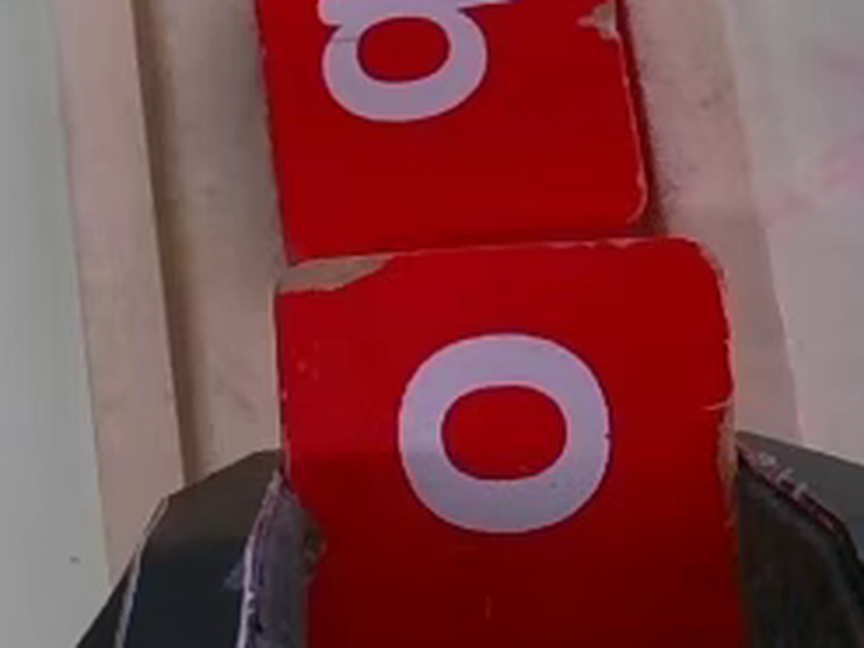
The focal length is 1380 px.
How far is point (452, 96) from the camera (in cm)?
11.3
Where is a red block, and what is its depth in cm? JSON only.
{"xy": [508, 415], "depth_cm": 9.3}
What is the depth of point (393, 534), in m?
0.093
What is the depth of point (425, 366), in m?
0.094
